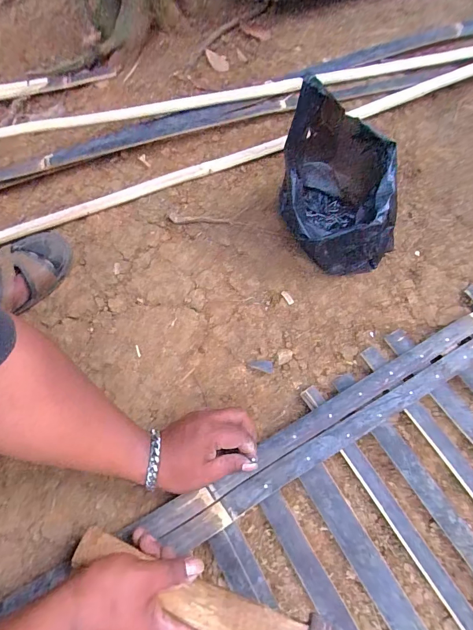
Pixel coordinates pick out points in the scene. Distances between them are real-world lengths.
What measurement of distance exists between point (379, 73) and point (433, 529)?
0.774 m

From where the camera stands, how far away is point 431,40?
0.711m

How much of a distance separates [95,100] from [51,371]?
0.697 meters

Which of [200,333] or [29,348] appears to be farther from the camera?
[200,333]

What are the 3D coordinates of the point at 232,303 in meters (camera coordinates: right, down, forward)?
(-0.007, -0.018, 0.524)

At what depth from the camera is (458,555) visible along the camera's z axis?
15.39 inches

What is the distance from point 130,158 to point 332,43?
0.509 meters

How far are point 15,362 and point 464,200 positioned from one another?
696 millimetres

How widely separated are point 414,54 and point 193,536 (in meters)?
0.923

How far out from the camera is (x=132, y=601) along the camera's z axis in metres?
0.301

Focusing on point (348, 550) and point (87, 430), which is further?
point (348, 550)

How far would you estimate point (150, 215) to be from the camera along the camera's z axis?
1.895ft

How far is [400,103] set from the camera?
644 millimetres

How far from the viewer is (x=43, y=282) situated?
1.629 feet

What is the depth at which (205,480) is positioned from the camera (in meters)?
0.388

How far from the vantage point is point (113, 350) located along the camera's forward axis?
19.40 inches

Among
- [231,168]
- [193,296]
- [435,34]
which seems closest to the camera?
[193,296]

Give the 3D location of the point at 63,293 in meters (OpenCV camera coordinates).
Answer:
(-0.258, -0.032, 0.519)

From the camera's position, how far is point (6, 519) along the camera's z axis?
1.348 ft

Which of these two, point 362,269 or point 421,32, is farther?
point 421,32

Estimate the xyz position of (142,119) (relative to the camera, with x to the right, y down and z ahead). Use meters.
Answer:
(-0.172, -0.357, 0.635)

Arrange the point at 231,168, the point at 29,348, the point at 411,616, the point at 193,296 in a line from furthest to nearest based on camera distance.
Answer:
the point at 231,168
the point at 193,296
the point at 411,616
the point at 29,348

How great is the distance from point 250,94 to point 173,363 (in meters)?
0.523
